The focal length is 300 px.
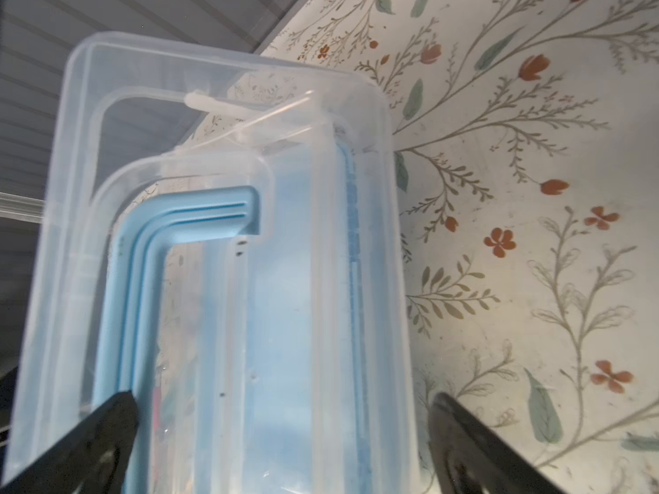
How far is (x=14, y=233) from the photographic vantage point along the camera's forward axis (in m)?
0.645

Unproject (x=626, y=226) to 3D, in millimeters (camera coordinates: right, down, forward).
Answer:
(148, -10, 179)

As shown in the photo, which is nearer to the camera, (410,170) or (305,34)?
(410,170)

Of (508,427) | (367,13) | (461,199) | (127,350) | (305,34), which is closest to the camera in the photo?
(127,350)

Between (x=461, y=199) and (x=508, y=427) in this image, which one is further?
(x=461, y=199)

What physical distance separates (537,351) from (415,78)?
0.202 metres

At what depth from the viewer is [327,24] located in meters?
0.328

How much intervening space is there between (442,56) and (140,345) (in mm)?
273

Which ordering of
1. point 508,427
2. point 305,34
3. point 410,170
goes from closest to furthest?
point 508,427
point 410,170
point 305,34

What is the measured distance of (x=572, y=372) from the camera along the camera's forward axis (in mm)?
184

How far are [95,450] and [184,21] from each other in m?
0.485

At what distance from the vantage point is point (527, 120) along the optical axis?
209mm

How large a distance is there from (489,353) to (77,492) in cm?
21.2

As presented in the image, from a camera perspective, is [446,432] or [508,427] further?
[508,427]

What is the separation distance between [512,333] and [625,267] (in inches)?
2.38

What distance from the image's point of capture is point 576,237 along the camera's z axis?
189mm

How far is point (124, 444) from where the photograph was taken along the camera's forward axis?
80 mm

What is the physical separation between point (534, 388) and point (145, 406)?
0.202 m

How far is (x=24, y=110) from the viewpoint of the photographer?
0.435 meters

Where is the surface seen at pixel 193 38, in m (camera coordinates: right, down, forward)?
(-0.199, -0.287, 0.405)

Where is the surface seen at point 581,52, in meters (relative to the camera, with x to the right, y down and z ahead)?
(0.143, -0.106, 0.197)

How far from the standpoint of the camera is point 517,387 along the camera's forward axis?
0.196m

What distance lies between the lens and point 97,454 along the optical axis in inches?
2.69
